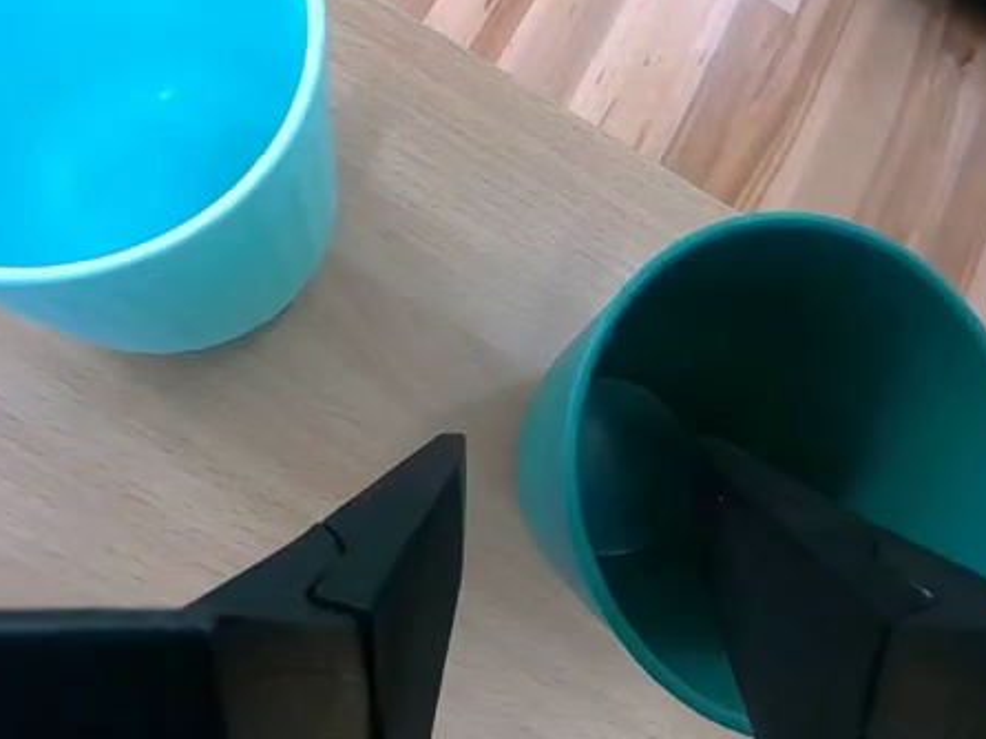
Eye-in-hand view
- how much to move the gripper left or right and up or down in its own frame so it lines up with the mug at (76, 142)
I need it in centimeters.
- 12.8 cm left, then 4.2 cm up
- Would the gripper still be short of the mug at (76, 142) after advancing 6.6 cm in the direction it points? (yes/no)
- yes
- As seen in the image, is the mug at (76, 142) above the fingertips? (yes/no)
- yes
